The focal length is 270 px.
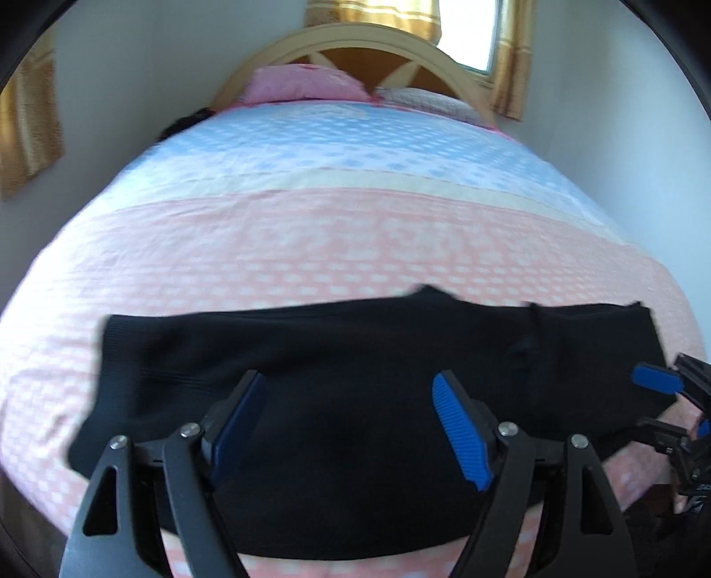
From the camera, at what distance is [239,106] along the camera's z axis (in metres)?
1.054

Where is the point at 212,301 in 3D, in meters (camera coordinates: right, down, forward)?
(-0.108, -0.001, 0.199)

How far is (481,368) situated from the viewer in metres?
0.161

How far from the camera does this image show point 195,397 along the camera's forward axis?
0.135 metres

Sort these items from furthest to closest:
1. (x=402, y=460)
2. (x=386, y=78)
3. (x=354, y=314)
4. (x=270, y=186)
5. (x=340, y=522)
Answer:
1. (x=386, y=78)
2. (x=270, y=186)
3. (x=354, y=314)
4. (x=402, y=460)
5. (x=340, y=522)

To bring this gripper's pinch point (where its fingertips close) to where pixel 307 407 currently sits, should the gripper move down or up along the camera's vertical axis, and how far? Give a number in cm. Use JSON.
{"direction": "down", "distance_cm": 2.2}

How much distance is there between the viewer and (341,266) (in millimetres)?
237

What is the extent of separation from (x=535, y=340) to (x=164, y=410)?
0.266 m

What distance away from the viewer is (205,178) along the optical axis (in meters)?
0.365

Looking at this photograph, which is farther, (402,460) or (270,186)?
(270,186)

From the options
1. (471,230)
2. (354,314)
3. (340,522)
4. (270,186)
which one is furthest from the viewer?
(270,186)

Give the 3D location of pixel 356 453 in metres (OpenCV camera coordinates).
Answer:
(0.005, 0.078, 0.126)

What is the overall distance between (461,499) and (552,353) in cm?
13.6

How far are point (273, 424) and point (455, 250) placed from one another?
24.1 cm

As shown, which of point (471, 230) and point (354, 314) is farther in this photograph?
point (471, 230)

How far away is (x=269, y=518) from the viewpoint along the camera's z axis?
99mm

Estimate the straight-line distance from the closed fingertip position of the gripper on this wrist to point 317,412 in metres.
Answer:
0.030

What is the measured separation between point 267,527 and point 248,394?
7.7 cm

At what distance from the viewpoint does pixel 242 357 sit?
150mm

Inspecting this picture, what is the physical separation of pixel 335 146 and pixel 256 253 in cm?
35.2

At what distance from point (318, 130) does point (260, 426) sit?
2.232 ft

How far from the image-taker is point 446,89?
1.273 m

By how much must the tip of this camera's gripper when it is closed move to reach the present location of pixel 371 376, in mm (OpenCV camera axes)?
(15, 8, 24)

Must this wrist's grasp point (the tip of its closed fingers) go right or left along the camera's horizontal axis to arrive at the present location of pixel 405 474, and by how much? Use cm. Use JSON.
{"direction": "right", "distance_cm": 3.0}

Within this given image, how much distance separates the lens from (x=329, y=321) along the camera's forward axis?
0.584 feet

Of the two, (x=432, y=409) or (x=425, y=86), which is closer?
(x=432, y=409)

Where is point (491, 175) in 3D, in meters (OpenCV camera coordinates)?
(0.310, -0.274, 0.477)
